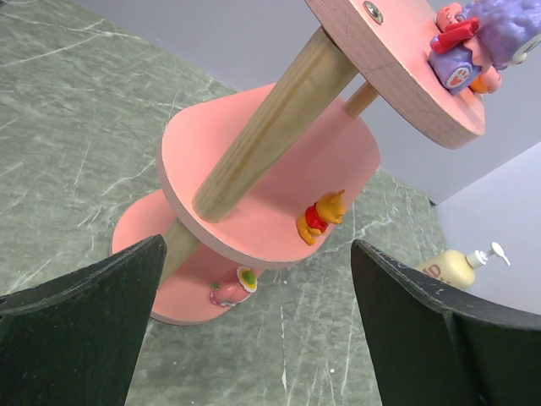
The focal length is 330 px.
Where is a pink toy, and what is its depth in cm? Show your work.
Pixel: (237, 283)
Opposite edges: (222, 275), (244, 299)
Size in pixels = sqrt((244 - 222)^2 + (299 - 275)^2) = 33 px
Real size ≈ 3.6 cm
Distance = focal length * real size / size in pixels = 330 * 3.6 / 33 = 36.0 cm
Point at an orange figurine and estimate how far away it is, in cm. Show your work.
Pixel: (330, 209)
Opposite edges: (300, 234), (342, 200)
Size in pixels = sqrt((342 - 300)^2 + (234 - 200)^2) = 54 px
Real size ≈ 4.8 cm
Distance = focal length * real size / size in pixels = 330 * 4.8 / 54 = 29.3 cm
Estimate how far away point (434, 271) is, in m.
0.65
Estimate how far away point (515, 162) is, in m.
0.91
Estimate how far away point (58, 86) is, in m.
0.48
